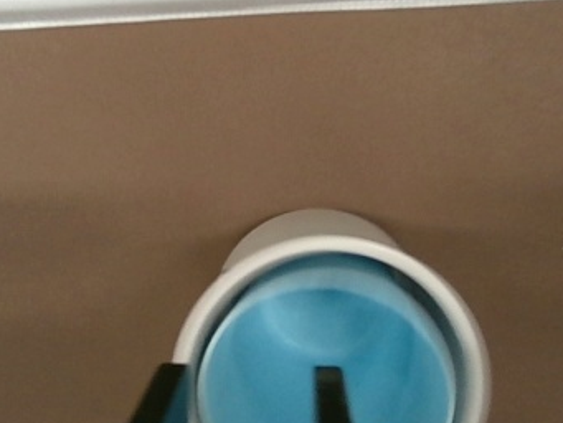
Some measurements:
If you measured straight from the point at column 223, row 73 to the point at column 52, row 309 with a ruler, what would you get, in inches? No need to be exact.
It comes to 5 in.

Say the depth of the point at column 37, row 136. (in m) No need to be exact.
Somewhere near 0.27 m.

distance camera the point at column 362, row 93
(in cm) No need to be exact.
It's about 26 cm away.

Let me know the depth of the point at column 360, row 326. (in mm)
Around 249 mm.

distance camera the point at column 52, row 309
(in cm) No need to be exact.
Approximately 28 cm.

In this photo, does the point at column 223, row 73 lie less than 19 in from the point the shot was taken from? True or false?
true

